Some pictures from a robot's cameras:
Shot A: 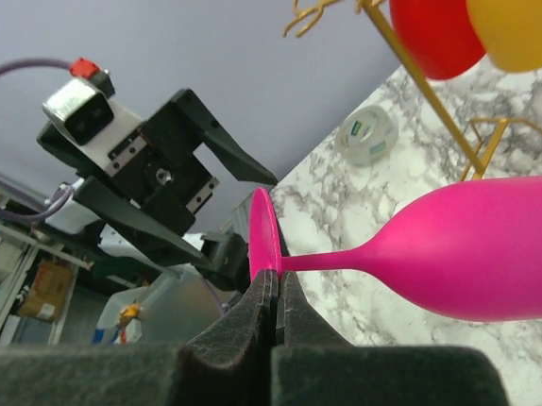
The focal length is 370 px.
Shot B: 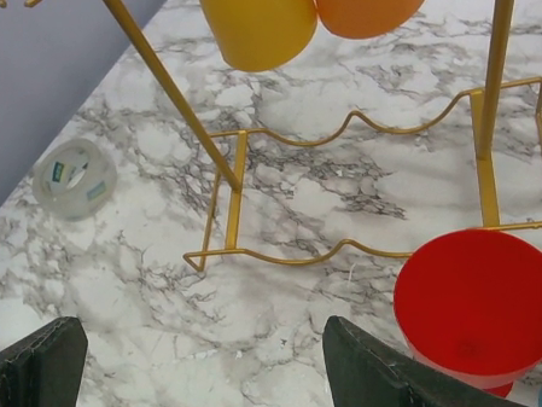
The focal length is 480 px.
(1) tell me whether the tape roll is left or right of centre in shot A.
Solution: right
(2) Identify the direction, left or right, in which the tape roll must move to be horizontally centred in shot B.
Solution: right
